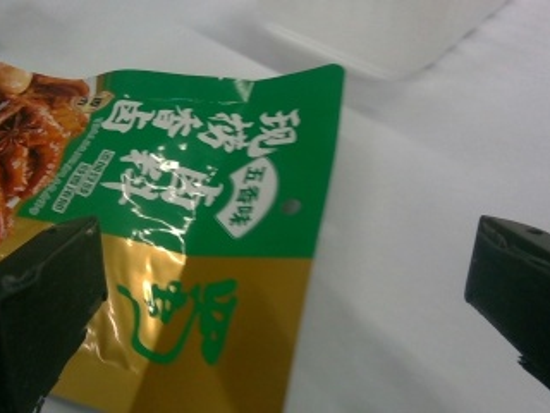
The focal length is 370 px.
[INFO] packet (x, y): (172,214)
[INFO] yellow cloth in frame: No.
